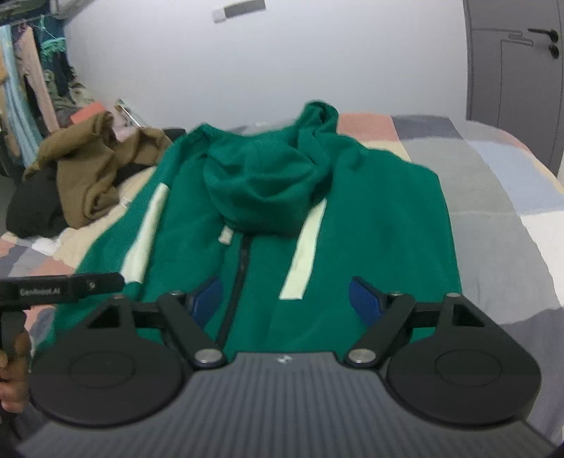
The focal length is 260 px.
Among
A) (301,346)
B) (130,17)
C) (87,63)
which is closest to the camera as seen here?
(301,346)

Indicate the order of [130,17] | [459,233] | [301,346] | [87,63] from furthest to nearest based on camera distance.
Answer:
[87,63], [130,17], [459,233], [301,346]

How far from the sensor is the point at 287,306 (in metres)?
0.240

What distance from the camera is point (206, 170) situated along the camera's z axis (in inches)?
17.73

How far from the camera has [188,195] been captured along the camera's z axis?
40.3 centimetres

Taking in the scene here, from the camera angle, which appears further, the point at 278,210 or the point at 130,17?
the point at 130,17

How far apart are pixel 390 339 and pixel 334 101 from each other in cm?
176.1

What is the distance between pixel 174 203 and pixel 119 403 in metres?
0.380

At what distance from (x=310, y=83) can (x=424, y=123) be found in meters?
1.179

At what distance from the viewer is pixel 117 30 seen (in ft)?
4.408

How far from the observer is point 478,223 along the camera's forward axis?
0.308 metres

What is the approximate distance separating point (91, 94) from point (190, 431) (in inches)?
101.60

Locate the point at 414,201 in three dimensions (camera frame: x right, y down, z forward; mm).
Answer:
(155, -19, 294)

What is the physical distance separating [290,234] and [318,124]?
0.261m

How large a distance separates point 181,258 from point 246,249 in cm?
8.4

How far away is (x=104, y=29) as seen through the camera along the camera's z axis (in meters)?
1.318

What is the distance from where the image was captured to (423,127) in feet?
1.829

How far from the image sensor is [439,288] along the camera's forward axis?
0.211 metres

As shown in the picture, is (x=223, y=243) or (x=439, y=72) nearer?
(x=223, y=243)

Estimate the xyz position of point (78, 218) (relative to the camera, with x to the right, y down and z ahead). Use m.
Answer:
(-0.503, 0.003, 0.489)

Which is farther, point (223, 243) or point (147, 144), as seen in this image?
point (147, 144)

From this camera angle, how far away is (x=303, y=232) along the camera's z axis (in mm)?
312

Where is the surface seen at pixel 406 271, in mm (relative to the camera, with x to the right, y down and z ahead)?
(116, 53, 234)
